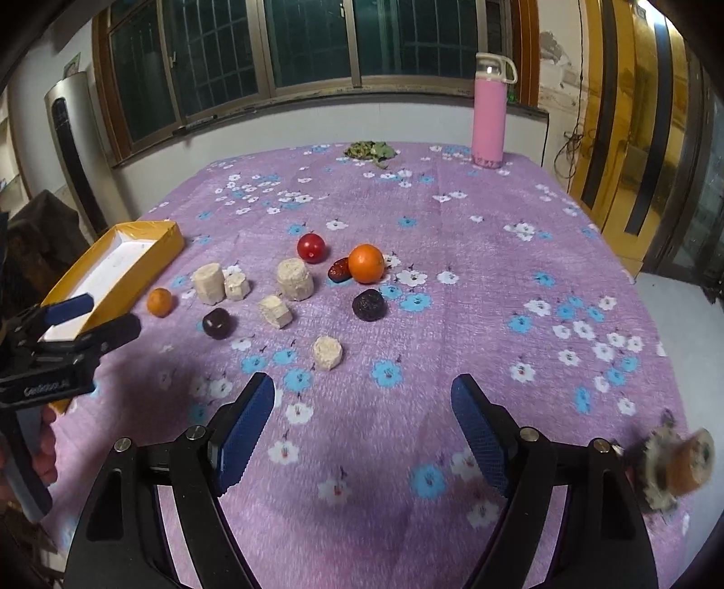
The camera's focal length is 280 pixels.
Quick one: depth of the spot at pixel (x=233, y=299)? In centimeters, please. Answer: roughly 25.6 cm
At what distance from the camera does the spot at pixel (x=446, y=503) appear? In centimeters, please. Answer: roughly 12.5 cm
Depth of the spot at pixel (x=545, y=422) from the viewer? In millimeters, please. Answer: roughly 148 mm
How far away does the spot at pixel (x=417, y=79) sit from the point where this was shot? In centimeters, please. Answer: roughly 98.1 cm
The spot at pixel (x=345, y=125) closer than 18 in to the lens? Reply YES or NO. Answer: NO
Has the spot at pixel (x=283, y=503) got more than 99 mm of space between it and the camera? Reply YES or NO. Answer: YES
